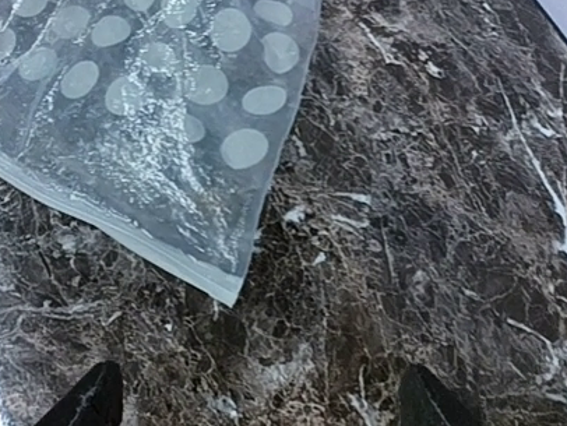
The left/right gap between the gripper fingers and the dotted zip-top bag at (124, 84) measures 8.9 cm to the left.
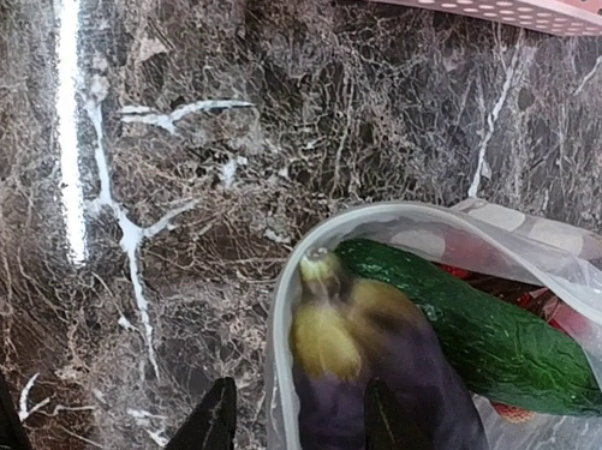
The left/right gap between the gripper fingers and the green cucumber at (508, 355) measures 7.8 cm to the right.
